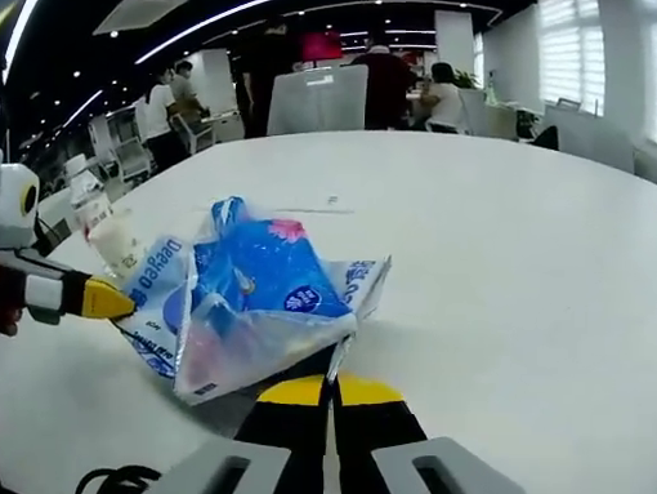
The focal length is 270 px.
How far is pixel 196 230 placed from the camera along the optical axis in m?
0.404

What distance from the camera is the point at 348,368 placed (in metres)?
0.185

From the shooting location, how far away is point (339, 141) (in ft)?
2.596

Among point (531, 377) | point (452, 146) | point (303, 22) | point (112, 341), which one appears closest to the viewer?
point (531, 377)

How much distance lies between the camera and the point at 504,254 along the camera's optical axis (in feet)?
0.862

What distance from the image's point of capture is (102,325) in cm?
24.0

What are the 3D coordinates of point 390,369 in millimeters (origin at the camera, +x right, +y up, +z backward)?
(45, -87, -179)

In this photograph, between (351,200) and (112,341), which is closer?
(112,341)

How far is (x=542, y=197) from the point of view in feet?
1.216

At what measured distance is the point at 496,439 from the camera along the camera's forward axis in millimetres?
116

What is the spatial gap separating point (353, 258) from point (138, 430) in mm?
269

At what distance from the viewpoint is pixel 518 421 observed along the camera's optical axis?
0.395 ft

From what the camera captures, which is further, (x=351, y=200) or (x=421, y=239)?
(x=351, y=200)

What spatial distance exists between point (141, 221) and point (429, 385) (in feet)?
1.957

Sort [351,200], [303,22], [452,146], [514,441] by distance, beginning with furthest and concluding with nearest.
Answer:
[303,22] → [452,146] → [351,200] → [514,441]

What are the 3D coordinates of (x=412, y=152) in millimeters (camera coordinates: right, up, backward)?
(206, 230, -619)

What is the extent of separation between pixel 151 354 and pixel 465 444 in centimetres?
22.2

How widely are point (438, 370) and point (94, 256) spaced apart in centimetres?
59.4

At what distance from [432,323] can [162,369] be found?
20.9cm

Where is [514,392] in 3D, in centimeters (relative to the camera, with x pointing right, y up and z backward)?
(13.1, -10.1, -13.9)

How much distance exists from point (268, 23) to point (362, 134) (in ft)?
16.629

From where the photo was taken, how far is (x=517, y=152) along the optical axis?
614 millimetres

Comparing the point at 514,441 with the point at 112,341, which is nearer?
the point at 514,441
